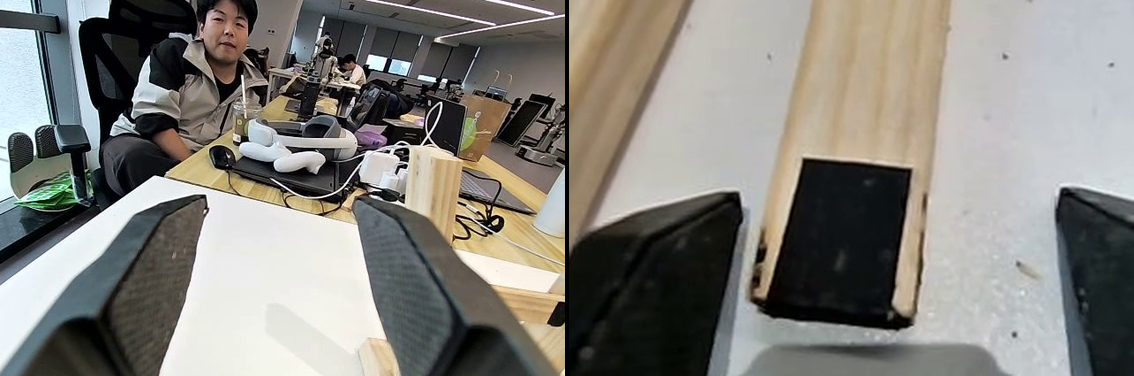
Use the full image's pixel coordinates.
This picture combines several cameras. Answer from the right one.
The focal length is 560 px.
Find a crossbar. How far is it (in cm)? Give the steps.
Location: (871, 24)
Edges: (812, 11), (945, 32)
Span in pixels = sqrt((945 - 812)^2 + (32 - 11)^2) = 135 px
Physical span: about 2.6 cm
Depth = focal length * physical span / span in pixels = 560 * 2.6 / 135 = 10.8 cm
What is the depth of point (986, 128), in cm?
10.9
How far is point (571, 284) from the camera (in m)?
0.065
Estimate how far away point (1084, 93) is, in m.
0.110
